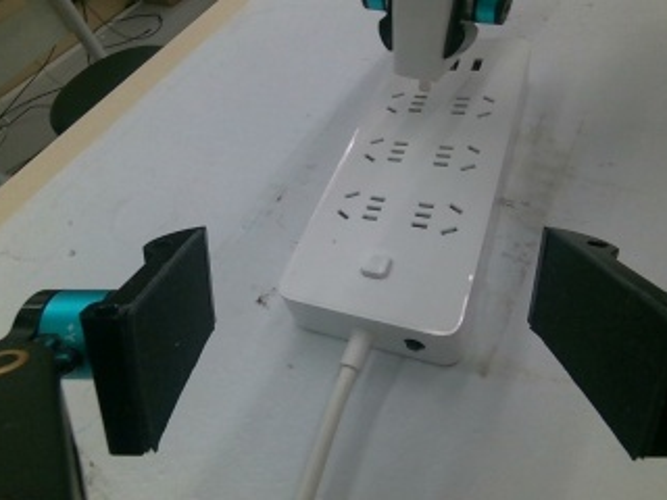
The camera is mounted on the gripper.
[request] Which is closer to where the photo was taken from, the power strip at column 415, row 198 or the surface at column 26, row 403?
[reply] the surface at column 26, row 403
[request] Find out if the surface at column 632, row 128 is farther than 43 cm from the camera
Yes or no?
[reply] no
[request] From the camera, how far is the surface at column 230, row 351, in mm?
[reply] 234 mm
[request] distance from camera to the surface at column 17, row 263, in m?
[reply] 0.316 m
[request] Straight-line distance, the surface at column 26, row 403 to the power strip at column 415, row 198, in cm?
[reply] 19.5 cm
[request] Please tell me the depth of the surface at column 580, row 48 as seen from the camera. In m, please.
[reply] 0.314 m
